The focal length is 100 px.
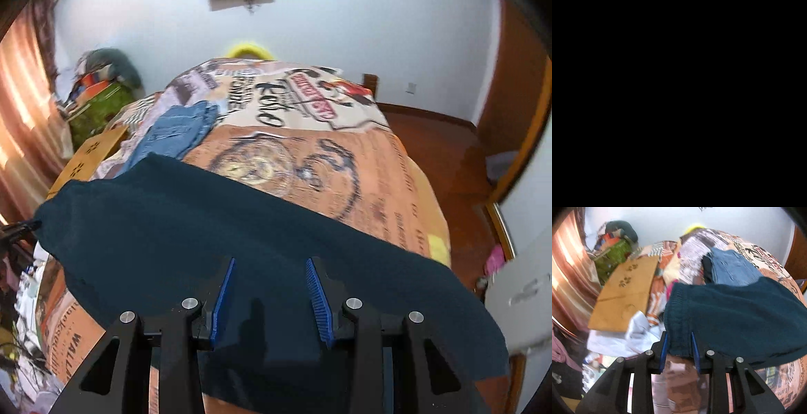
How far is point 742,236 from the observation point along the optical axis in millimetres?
994

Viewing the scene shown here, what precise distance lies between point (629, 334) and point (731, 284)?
0.35 m

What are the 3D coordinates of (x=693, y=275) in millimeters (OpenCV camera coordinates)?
(57, -141, 376)

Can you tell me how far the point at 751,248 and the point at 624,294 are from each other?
0.82 meters

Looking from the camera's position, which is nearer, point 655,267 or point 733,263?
point 733,263

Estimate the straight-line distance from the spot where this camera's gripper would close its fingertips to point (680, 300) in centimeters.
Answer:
6.8

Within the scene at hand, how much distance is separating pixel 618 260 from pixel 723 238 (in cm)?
118.3

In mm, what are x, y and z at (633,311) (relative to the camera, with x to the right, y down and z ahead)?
(-172, 9, 337)

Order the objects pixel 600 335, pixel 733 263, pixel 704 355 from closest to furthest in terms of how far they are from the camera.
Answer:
1. pixel 704 355
2. pixel 733 263
3. pixel 600 335

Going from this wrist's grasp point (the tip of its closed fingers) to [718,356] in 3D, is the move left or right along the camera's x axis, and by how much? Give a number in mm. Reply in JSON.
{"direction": "right", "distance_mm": 32}

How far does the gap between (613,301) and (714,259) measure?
487mm

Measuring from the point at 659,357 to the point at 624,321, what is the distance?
0.31m

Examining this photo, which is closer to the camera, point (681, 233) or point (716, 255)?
point (716, 255)

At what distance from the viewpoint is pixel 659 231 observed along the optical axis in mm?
1039

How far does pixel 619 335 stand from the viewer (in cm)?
37.4

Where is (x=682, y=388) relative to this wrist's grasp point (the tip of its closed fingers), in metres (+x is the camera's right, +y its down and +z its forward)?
(0.004, 0.121, 0.016)

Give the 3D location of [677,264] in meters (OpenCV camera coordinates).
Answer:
(-0.012, -0.220, 0.444)

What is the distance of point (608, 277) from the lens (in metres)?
1.21

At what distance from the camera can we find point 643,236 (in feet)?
3.56

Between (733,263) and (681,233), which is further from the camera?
(681,233)

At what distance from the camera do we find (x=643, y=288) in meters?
0.40

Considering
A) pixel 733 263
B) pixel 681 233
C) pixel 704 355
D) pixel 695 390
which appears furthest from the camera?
pixel 681 233

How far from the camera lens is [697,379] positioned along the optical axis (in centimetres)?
15.3

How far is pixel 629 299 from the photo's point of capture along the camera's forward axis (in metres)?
0.37

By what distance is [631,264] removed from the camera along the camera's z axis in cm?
54.8

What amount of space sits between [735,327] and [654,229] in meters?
1.52

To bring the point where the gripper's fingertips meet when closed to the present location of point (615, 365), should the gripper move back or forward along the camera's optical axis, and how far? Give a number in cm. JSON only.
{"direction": "back", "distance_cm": 7.5}
